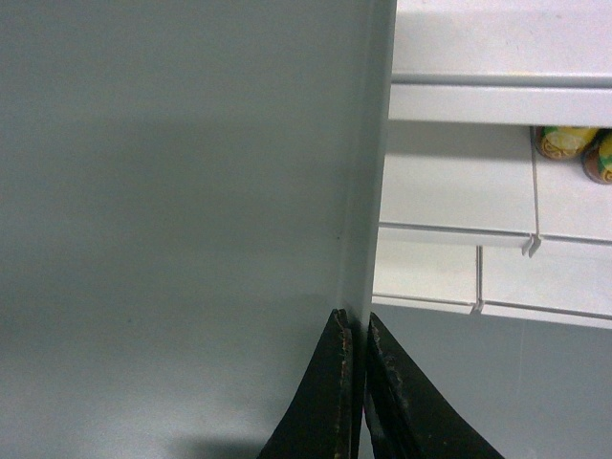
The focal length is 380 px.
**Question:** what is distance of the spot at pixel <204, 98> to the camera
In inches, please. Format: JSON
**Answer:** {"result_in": 5.1}

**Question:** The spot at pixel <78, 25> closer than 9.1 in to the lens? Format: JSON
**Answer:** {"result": true}

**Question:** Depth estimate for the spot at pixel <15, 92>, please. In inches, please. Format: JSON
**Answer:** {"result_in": 5.6}

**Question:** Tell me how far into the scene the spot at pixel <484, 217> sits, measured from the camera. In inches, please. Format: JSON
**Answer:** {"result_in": 19.7}

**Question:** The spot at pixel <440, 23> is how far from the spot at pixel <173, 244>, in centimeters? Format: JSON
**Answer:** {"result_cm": 24.2}

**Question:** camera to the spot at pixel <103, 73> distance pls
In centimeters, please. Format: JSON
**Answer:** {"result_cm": 13.7}

